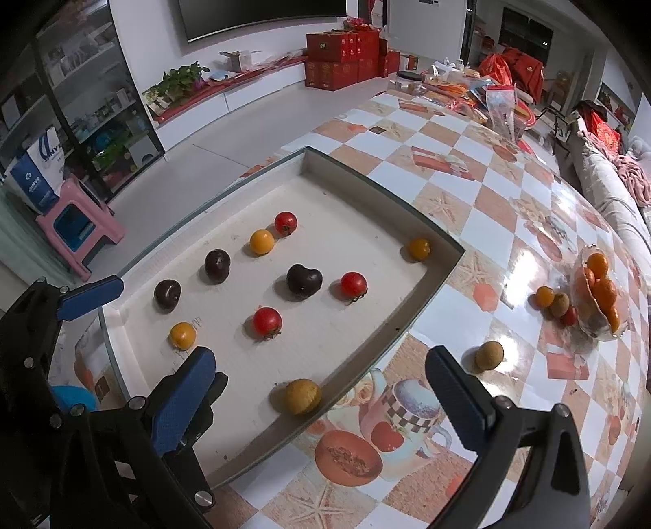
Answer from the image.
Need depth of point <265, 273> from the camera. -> 21.9 centimeters
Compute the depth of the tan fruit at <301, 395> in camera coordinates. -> 14.9 centimeters
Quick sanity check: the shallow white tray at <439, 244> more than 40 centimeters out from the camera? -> Nope
